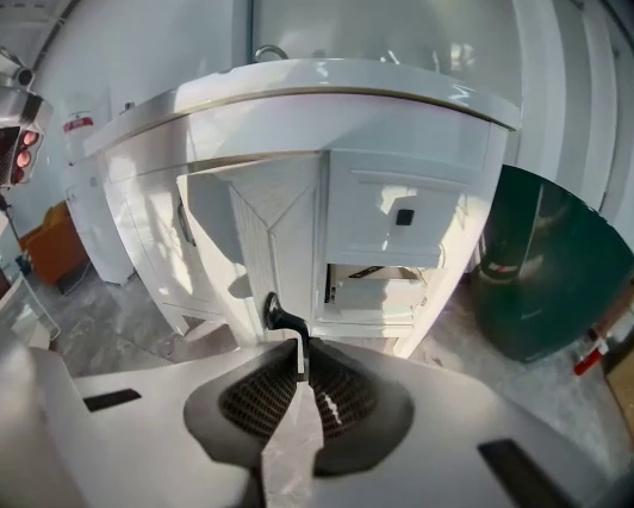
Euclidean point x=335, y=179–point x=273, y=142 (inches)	5
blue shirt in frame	No
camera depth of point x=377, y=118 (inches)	9
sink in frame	Yes
